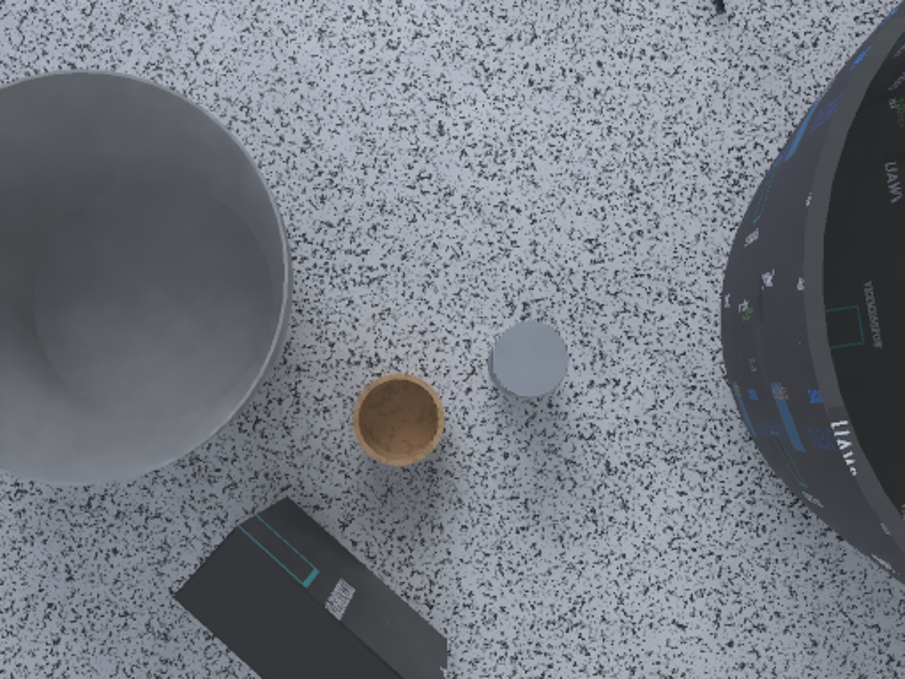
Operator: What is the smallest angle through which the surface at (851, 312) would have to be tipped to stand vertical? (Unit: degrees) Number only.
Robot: 90
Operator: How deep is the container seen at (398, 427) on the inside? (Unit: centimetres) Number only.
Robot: 2.4
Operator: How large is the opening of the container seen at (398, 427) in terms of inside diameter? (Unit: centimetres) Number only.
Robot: 2.9
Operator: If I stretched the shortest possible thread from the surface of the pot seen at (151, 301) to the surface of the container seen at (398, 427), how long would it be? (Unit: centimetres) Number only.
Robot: 3.3
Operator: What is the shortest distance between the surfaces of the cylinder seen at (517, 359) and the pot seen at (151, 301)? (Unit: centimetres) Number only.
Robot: 7.0
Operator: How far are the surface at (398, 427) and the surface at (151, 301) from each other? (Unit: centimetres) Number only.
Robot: 10.9
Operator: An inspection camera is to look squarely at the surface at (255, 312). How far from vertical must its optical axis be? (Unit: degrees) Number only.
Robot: 0
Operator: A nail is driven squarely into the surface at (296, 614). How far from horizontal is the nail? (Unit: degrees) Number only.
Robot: 90
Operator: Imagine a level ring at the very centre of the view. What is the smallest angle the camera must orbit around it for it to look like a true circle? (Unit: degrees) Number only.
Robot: 3
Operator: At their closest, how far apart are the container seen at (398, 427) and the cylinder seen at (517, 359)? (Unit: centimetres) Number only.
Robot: 2.1
